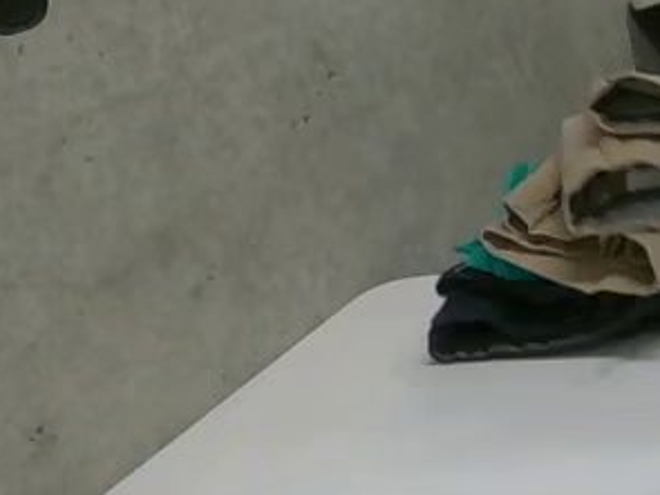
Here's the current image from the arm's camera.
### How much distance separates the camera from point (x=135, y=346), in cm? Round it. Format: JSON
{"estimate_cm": 80}

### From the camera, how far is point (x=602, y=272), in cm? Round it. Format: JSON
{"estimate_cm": 62}

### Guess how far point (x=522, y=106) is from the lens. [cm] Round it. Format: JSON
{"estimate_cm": 136}

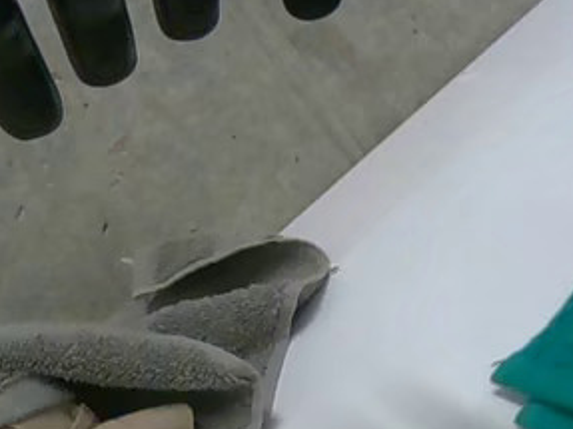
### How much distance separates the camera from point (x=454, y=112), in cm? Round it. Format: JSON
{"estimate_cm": 63}

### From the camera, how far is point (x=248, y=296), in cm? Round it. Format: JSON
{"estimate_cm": 44}

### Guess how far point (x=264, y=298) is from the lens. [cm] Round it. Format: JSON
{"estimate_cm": 43}

